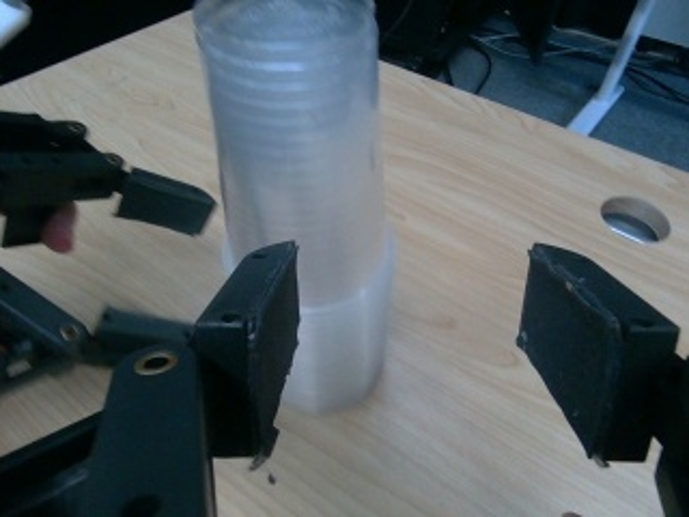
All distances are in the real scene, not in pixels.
distance from the point at 319,492 to the point at 343,214 is roughly 0.145 metres
Along the camera's viewing axis, the point at 160,123 is 0.423 metres out.
The point at 595,205 and the point at 160,123 are 0.373 metres apart.
The point at 343,214 is at a depth of 0.149 metres.
Seen from the camera, the point at 595,205 lies at a depth of 0.351 metres.
Between the point at 672,61 and the point at 386,74, the one lying at greater depth is the point at 672,61.
Measured from the camera, the point at 541,403 is 0.248 metres away.
The distance between the lens and the point at 319,492 is 0.222 metres.
